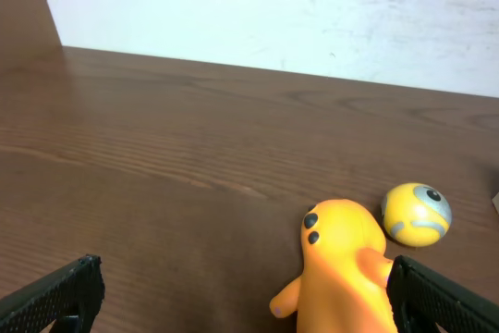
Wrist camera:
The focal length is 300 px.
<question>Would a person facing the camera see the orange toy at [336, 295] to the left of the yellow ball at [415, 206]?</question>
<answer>No</answer>
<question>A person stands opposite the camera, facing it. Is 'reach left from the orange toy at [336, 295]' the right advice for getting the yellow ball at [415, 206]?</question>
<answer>Yes</answer>
